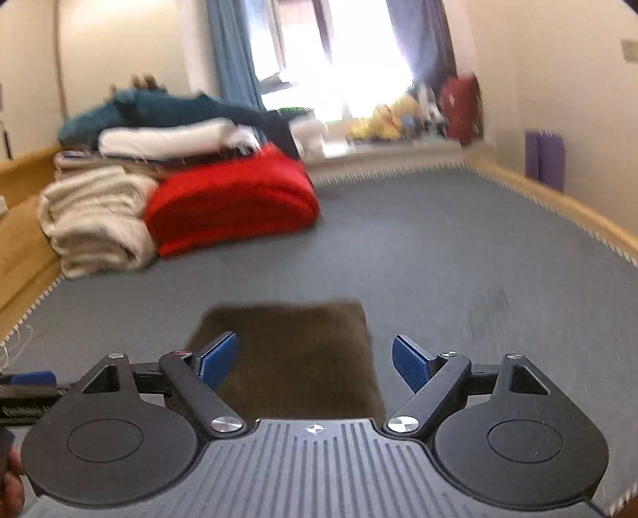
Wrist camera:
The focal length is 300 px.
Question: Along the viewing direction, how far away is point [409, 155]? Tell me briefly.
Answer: Somewhere near 1.332 meters.

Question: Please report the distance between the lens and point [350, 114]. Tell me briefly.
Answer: Around 1.561 meters.

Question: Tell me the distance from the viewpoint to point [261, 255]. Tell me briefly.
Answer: I'd say 0.792 meters.

